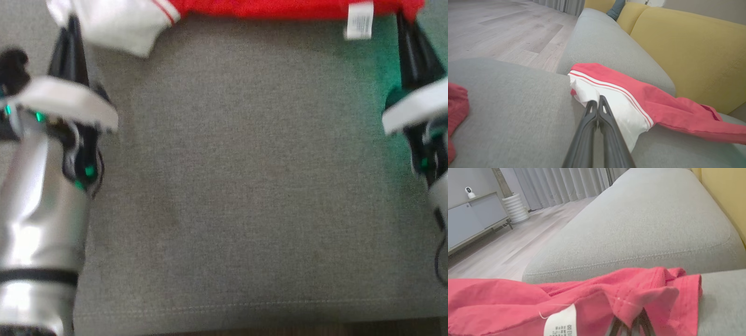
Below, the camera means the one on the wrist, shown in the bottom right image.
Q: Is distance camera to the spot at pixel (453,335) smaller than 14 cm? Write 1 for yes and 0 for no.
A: 0
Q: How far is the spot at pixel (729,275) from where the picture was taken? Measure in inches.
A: 9.6 in
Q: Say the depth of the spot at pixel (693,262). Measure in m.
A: 0.408 m
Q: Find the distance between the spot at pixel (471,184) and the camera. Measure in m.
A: 3.188 m
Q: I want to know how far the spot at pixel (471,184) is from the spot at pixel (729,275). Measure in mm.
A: 3561 mm
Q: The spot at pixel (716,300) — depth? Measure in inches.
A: 7.7 in
